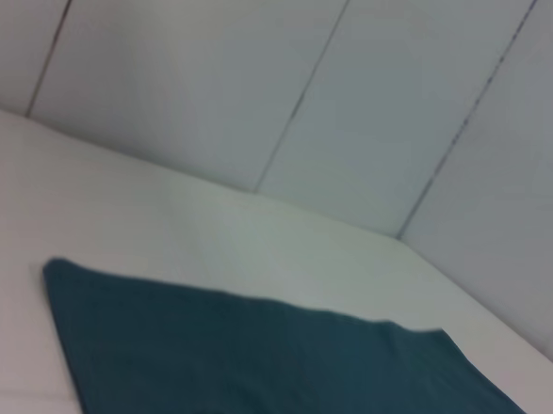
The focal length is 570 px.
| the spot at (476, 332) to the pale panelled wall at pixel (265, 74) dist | 0.526 m |
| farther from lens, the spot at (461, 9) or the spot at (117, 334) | The spot at (461, 9) |
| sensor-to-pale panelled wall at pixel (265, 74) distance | 0.954 m |
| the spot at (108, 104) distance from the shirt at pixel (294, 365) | 0.541 m |
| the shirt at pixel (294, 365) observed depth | 0.511 m |
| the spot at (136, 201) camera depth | 0.718 m |
